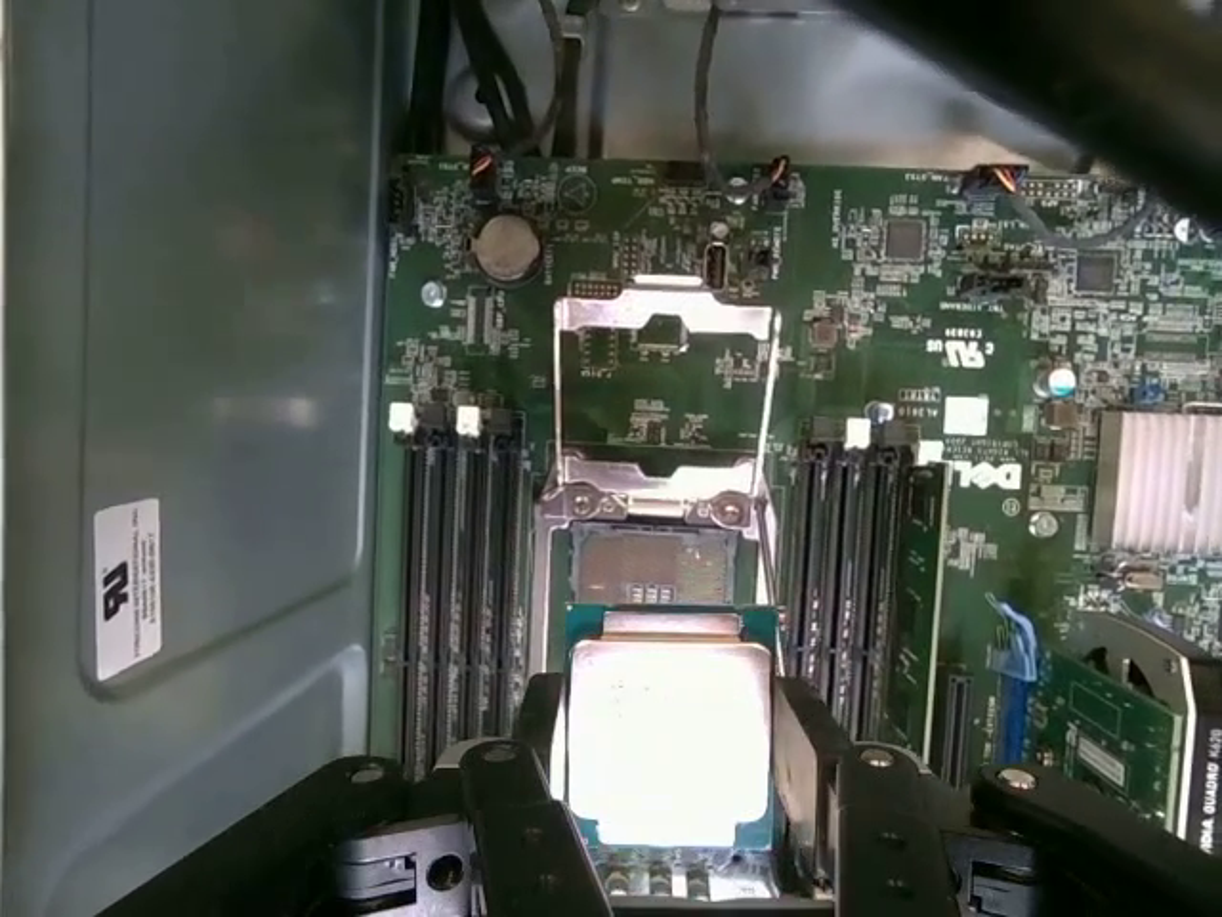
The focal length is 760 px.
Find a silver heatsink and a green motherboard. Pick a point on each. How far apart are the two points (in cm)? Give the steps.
Silver heatsink: at (1159, 459), depth ≈ 22.0 cm
Green motherboard: at (919, 316), depth ≈ 23.1 cm
Difference across the image ≈ 8.0 cm
Depth difference = 23.1 − 22.0 = 1.1 cm
Total distance = √(difference across the image² + depth difference²) = √(8.0² + 1.1²) = 8.1 cm
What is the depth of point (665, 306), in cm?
20.2
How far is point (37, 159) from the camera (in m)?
0.10
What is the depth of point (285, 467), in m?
0.19
